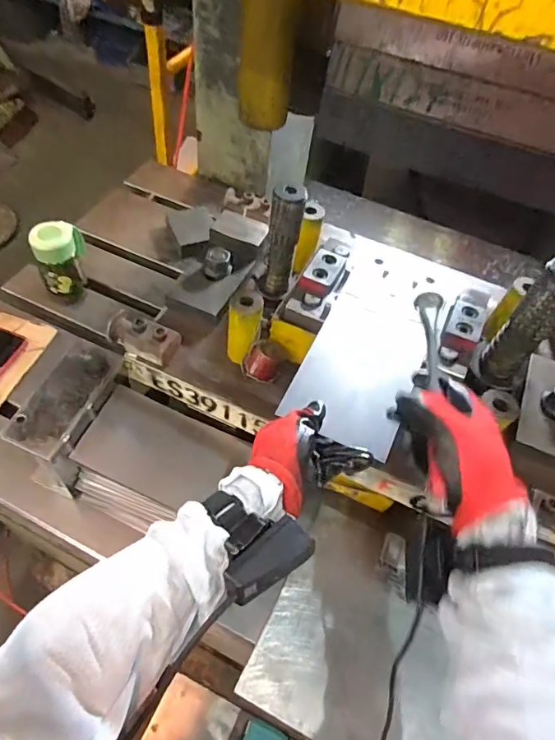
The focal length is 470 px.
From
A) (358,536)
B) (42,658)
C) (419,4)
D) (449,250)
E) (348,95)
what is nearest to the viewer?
(419,4)

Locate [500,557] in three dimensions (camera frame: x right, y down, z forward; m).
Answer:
(0.160, 0.136, 0.339)

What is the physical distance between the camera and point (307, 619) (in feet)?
1.834

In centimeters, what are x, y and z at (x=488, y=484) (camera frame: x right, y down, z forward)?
(16.1, 8.9, 36.5)

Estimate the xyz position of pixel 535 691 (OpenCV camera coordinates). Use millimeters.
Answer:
(162, 203, 290)

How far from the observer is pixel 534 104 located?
1.143ft

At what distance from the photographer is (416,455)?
414 millimetres

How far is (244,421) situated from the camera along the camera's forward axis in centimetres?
60.4

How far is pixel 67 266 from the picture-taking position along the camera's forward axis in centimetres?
79.6

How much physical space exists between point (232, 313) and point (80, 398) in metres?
0.214

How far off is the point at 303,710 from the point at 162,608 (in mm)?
316

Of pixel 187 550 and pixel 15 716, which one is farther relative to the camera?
pixel 187 550

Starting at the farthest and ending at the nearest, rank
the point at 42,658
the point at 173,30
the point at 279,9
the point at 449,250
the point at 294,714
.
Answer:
the point at 449,250 → the point at 173,30 → the point at 294,714 → the point at 279,9 → the point at 42,658

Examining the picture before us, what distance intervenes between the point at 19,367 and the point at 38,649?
58.0cm

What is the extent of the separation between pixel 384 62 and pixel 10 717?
47.3cm

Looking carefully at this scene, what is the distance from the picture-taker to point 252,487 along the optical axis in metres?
0.374

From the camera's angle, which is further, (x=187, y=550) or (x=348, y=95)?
(x=348, y=95)

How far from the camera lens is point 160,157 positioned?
1290 mm

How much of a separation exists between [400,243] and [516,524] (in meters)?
1.172

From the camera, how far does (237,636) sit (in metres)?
0.550

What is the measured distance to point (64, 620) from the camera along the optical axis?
0.274 meters

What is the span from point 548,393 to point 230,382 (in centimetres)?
40.3

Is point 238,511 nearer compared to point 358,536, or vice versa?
point 238,511
